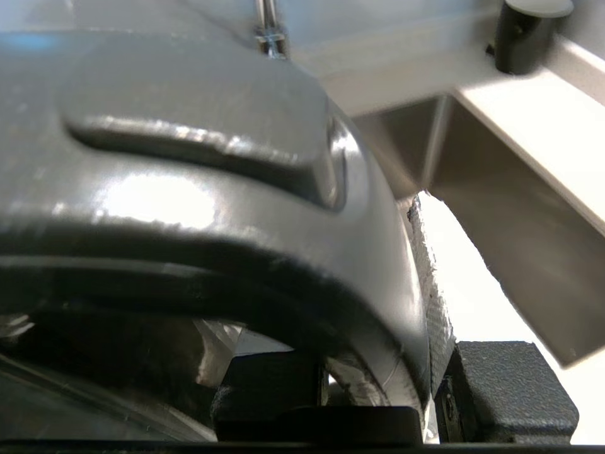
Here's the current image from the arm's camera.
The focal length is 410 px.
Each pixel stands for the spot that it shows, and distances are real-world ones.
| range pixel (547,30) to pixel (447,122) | 174 mm. |
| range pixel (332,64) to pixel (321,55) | 19 mm. |
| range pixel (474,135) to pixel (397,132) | 103 mm. |
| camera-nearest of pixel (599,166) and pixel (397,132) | Pixel (599,166). |
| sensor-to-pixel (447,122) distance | 550 mm. |
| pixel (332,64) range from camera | 545 mm. |
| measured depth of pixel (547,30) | 518 mm. |
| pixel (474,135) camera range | 514 mm. |
